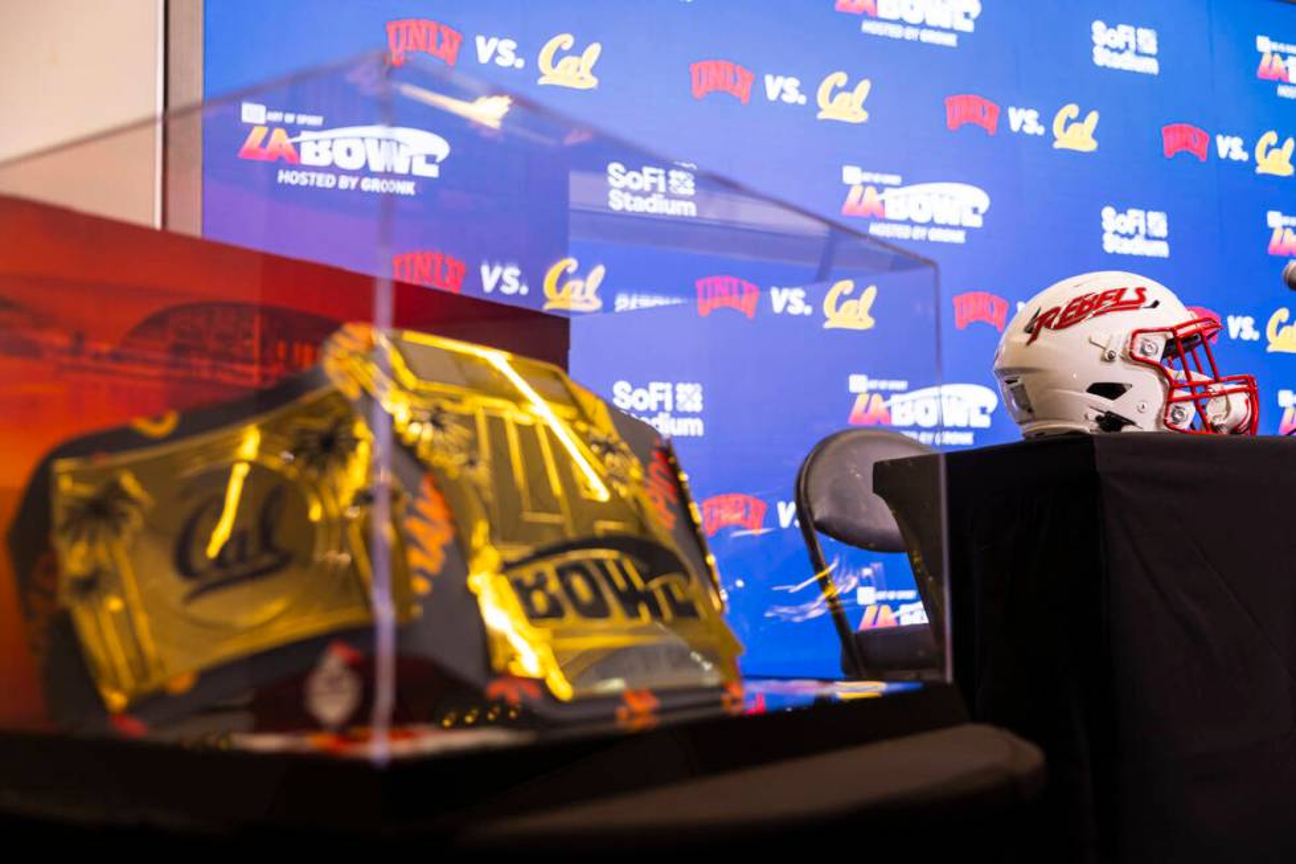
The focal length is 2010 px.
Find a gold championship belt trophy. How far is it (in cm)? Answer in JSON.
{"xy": [359, 536], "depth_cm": 126.3}
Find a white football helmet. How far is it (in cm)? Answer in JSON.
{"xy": [1119, 363], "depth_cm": 254.5}
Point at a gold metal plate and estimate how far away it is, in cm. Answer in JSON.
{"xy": [546, 516], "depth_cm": 140.7}
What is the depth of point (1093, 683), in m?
2.081
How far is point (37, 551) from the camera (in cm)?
133.8
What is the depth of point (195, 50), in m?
3.500
